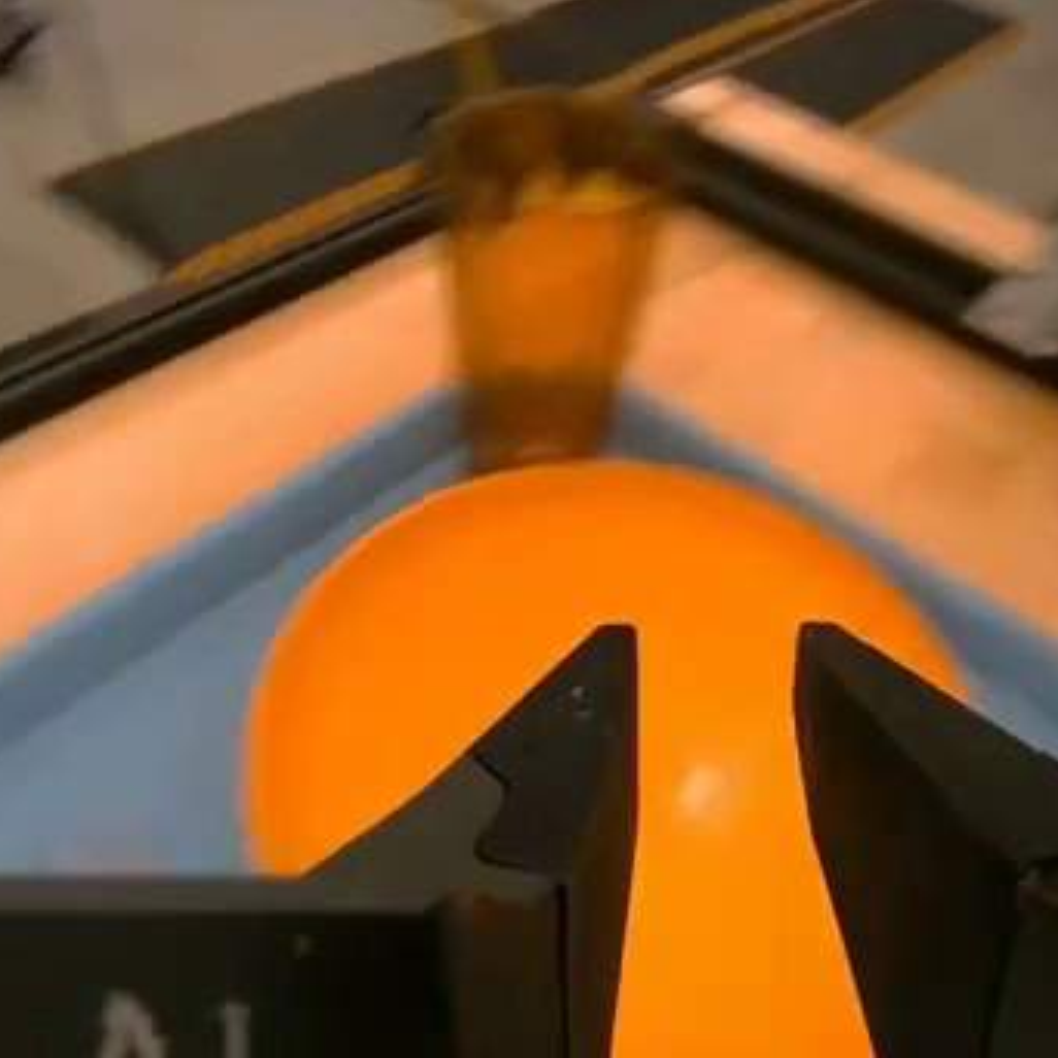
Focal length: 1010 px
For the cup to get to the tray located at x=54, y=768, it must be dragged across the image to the left.
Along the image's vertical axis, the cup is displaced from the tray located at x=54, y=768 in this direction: up.
